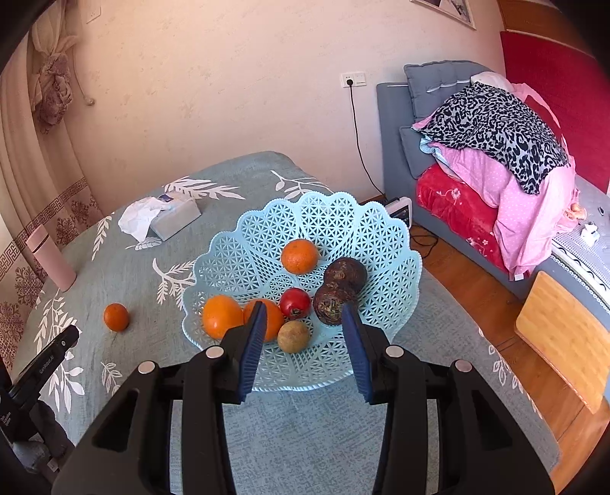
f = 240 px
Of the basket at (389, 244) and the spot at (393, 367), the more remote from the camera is the basket at (389, 244).
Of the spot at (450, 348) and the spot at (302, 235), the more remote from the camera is the spot at (302, 235).
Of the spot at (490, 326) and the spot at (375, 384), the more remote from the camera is the spot at (490, 326).
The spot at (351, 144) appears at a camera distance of 130.6 cm.
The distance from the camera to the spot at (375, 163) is 144.5 cm.
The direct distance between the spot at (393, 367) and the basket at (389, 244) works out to 15.9 cm.
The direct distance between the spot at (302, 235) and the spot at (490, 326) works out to 105.3 cm.
